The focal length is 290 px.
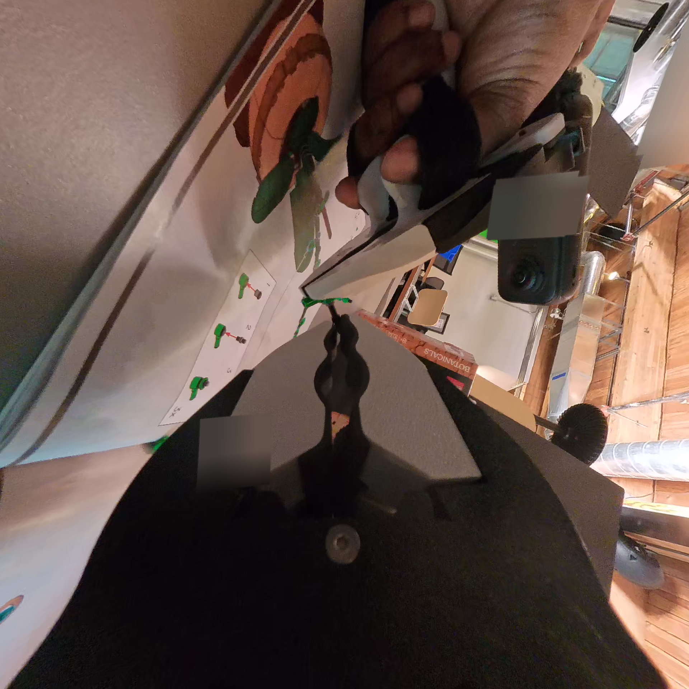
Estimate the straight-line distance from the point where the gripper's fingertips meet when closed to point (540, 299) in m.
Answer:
0.136

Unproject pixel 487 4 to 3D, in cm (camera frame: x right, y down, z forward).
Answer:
(5.3, -12.5, 10.7)

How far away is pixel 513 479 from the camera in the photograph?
63 millimetres

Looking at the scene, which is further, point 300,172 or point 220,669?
point 300,172

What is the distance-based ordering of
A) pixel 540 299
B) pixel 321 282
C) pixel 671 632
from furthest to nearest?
1. pixel 671 632
2. pixel 540 299
3. pixel 321 282

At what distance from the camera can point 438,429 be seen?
7.4 cm

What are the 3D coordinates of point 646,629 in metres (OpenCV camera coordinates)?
(2.294, 2.165, 2.198)

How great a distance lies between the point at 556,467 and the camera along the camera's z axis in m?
0.533

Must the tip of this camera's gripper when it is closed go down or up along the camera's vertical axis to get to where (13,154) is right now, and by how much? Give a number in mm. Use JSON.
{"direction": "up", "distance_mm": 21}

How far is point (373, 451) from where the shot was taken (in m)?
0.069

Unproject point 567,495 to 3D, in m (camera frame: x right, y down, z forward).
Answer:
(0.401, 0.272, 0.520)

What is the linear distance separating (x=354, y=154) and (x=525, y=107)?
0.239 ft

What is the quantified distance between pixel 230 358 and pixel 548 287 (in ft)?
0.629

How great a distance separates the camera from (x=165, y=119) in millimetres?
68

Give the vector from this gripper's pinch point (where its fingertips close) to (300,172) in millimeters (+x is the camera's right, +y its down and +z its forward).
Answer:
(-19, -67, -14)

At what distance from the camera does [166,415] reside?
0.378ft

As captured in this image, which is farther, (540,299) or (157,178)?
(540,299)

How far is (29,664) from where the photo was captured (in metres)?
0.041

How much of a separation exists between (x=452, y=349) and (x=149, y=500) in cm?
43.4

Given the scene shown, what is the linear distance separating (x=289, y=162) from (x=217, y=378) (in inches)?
3.97

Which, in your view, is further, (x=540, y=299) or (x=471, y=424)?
(x=540, y=299)

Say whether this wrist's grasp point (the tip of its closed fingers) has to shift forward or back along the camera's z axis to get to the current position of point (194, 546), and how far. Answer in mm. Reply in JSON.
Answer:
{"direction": "back", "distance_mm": 94}

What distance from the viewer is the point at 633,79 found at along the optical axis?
3.576 meters

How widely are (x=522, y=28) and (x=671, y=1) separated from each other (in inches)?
236.30

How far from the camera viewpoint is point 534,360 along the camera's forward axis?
495.2cm

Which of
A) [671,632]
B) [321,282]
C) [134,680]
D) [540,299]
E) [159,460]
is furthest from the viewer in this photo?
[671,632]

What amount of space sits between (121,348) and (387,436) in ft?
0.259
